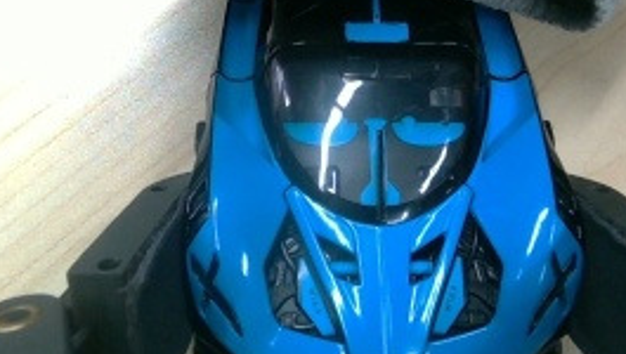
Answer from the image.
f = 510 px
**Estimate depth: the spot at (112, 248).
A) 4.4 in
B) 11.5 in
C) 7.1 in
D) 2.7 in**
D)

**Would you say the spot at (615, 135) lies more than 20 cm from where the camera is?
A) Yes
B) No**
B)

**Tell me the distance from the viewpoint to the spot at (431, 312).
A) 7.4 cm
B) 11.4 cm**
A)

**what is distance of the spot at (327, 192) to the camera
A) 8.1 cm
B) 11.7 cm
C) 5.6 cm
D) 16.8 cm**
A)

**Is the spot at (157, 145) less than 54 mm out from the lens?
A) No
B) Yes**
A)

